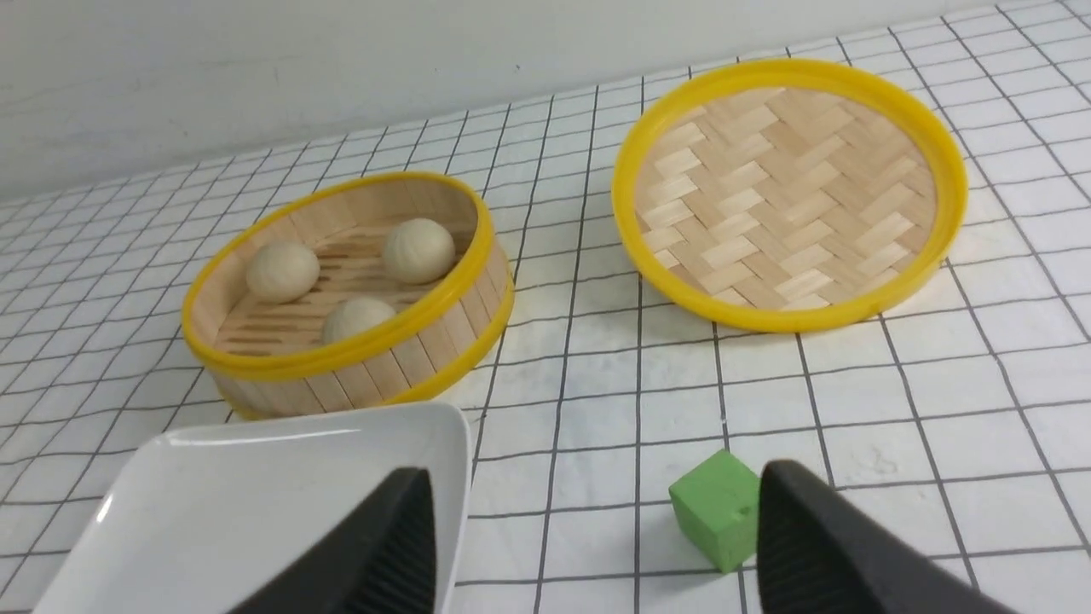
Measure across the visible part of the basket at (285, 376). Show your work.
Physical size ≈ 22.2 cm
Opposite edges: (182, 324), (508, 269)
Size in pixels = sqrt((508 - 182)^2 + (324 - 269)^2) = 331 px
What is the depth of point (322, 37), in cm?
81.3
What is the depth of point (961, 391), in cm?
39.3
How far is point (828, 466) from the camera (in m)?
0.380
